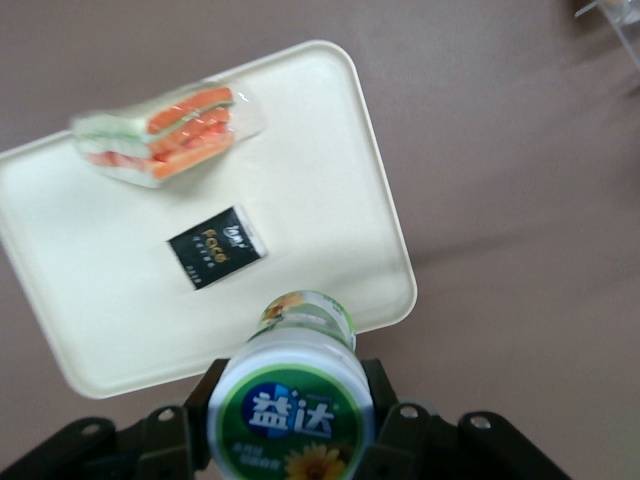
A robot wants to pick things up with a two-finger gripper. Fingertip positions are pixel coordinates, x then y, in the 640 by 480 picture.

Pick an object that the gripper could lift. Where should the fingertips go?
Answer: [[120, 91], [165, 203]]

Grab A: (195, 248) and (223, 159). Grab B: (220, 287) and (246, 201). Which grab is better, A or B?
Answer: B

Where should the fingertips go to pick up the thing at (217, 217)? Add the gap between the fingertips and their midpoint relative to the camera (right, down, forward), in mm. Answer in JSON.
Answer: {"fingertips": [[200, 215], [240, 274]], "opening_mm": 68, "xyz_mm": [-100, 4, 370]}

